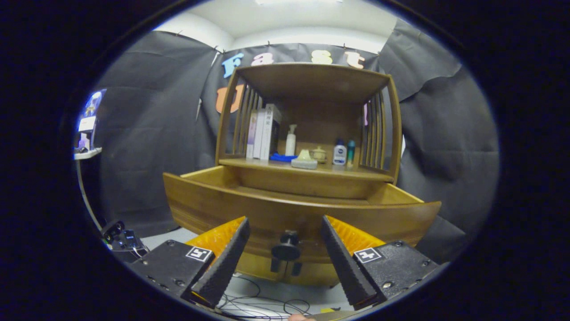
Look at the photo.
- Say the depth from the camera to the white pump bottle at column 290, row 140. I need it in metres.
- 0.677 meters or so.
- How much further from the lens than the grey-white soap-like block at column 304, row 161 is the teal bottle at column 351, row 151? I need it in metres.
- Depth difference is 0.267 meters.
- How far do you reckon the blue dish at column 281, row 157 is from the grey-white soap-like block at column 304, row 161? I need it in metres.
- Best guess: 0.212 meters.
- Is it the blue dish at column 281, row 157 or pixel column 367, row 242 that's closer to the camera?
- Pixel column 367, row 242 is nearer the lens.
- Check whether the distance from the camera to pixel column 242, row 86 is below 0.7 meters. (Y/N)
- N
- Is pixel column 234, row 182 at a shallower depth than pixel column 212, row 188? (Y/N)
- N
